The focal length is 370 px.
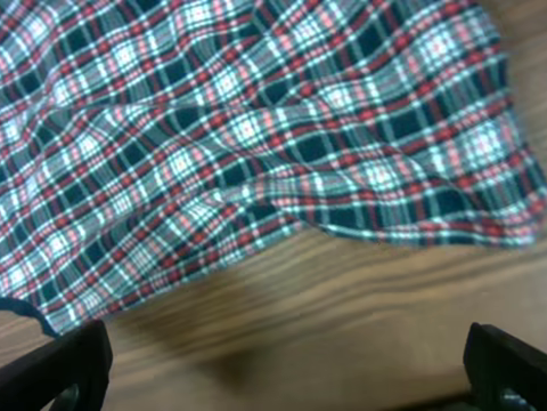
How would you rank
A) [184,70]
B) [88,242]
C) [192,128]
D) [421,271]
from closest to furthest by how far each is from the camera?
1. [421,271]
2. [192,128]
3. [184,70]
4. [88,242]

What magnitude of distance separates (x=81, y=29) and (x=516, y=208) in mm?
419

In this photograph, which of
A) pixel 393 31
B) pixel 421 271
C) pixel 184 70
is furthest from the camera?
pixel 184 70

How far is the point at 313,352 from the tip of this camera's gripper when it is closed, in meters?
0.267

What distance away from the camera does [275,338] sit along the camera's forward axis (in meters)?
0.353

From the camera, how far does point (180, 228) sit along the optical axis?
1.161 ft

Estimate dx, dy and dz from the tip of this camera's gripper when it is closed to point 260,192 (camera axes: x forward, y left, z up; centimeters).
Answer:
(21.9, 1.6, 4.6)

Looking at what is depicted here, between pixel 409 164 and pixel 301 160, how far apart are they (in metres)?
0.085

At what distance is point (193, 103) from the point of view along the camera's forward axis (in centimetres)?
35.2

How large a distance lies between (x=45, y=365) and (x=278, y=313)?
291 mm

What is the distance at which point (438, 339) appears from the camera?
0.299 metres

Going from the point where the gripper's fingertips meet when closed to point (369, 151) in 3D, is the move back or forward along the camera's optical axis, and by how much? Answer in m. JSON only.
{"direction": "forward", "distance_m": 0.194}

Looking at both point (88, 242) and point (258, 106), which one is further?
point (88, 242)

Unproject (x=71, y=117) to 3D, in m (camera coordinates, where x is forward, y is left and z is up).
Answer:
(0.381, 0.202, 0.089)

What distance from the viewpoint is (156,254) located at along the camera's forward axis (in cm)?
37.2

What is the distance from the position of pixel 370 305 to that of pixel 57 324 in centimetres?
34.3

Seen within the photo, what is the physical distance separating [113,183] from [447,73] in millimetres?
326

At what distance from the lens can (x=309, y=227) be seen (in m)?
0.329

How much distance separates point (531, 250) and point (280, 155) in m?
0.208

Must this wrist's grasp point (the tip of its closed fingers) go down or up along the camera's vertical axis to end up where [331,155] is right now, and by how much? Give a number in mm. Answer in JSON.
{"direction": "up", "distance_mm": 74}

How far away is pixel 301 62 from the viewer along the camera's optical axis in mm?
309

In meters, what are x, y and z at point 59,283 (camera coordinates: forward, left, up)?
(0.421, 0.235, -0.086)

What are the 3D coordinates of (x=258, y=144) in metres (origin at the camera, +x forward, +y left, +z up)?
(0.309, 0.012, 0.051)

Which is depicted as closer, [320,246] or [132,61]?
[320,246]

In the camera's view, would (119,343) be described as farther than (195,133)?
Yes

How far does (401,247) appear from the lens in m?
0.303

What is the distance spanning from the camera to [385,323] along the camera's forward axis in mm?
314
